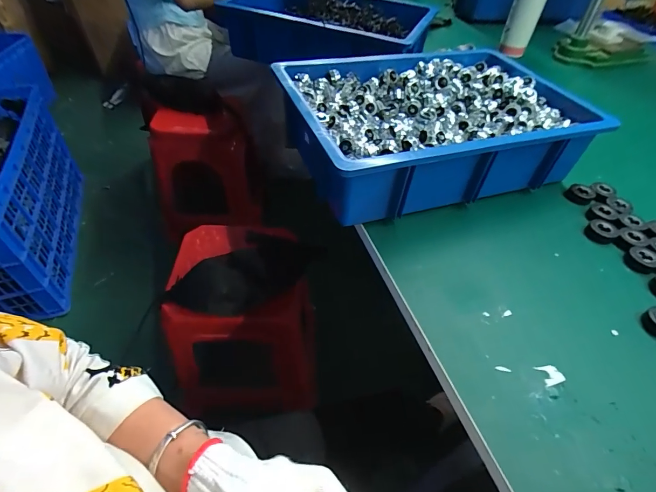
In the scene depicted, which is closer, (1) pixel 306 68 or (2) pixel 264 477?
(2) pixel 264 477

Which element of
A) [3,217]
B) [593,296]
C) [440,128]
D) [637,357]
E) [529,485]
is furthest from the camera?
[3,217]

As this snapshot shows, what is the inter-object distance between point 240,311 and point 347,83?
470 millimetres

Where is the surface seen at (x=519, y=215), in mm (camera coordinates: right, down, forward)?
(298, -46, 563)

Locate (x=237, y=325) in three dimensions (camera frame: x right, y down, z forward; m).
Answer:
(-0.185, 0.164, 0.736)

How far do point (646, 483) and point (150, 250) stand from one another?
178.6 cm

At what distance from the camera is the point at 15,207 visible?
121.5 centimetres

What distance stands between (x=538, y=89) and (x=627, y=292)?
0.396 m

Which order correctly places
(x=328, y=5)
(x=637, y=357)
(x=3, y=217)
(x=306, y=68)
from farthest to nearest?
(x=3, y=217), (x=328, y=5), (x=306, y=68), (x=637, y=357)

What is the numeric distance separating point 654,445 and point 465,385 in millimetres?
171

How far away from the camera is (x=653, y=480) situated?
0.307m

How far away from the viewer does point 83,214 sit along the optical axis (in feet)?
5.859

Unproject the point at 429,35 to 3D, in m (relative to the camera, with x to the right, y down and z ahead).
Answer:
(0.374, -0.769, 1.346)

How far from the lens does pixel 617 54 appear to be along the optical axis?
3.822 feet

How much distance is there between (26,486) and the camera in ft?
0.629

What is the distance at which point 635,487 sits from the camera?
30.3 centimetres

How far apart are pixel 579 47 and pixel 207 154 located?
4.217 ft

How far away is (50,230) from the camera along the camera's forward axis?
138.8 cm

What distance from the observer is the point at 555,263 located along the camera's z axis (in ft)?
1.626

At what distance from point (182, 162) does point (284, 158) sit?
1.627 feet

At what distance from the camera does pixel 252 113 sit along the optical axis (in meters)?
1.509
